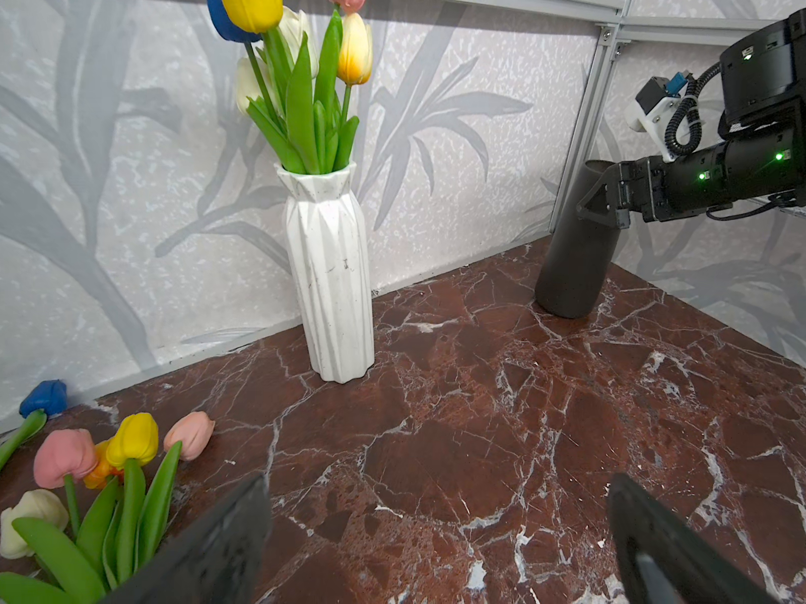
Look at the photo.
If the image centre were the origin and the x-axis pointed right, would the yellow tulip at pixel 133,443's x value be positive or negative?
Negative.

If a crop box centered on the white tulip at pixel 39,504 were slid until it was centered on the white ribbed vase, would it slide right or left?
Right.

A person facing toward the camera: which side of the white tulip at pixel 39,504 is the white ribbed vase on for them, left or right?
Left.

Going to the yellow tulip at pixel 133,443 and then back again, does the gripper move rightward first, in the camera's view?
No.

